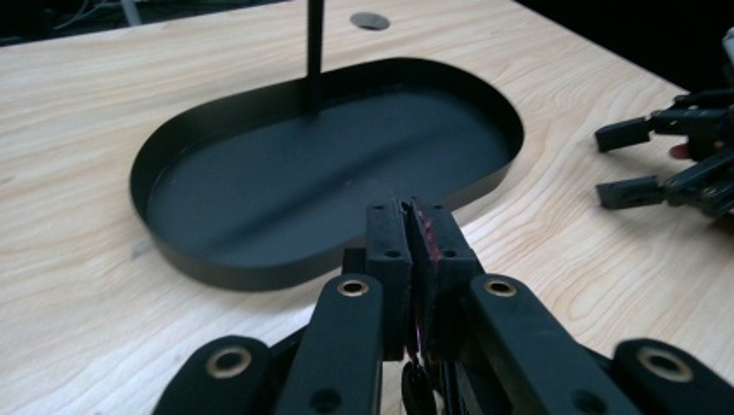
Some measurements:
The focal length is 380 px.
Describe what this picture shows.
A black oval tray with an upright post sits on a light wood-grain table, with a black gripper in the foreground and another gripper at the right.
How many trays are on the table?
There is one tray on the table.
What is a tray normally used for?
A tray is normally used for holding or carrying items.
Is the point at (632, 116) at a shallower depth than the point at (333, 161)? Format: JSON
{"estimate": false}
